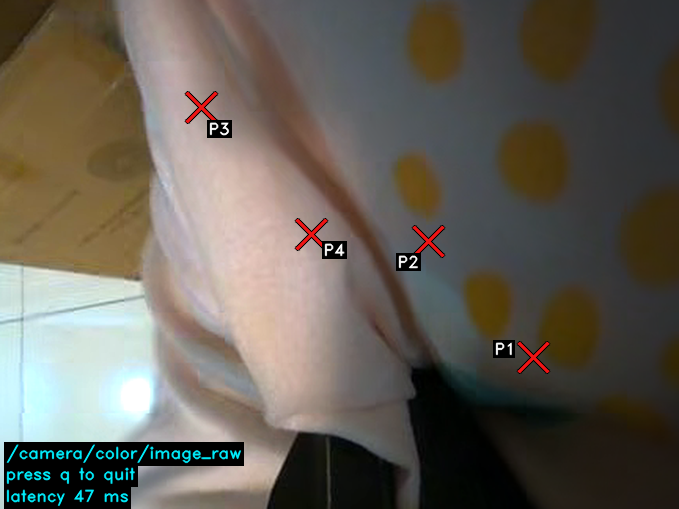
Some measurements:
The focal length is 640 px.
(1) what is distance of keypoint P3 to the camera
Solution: Approximately 80 mm.
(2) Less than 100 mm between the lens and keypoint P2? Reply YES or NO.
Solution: YES.
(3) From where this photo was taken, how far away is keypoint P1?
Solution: Approximately 73 mm.
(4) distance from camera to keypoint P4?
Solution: Approximately 76 mm.
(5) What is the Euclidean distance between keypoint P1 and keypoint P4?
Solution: Approximately 30 mm.
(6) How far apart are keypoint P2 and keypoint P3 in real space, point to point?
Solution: Approximately 33 mm.
